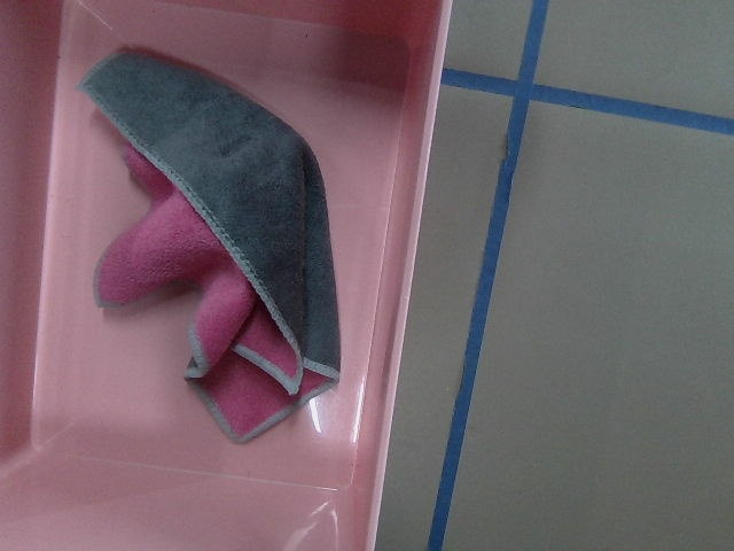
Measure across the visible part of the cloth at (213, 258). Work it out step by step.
Real span ~ 23.7 cm
Endpoints: (200, 70), (226, 433)
Apparent span = sqrt((226 - 200)**2 + (433 - 70)**2) = 364 px
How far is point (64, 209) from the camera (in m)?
0.347
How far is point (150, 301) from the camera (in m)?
0.353
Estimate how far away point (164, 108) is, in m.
0.318
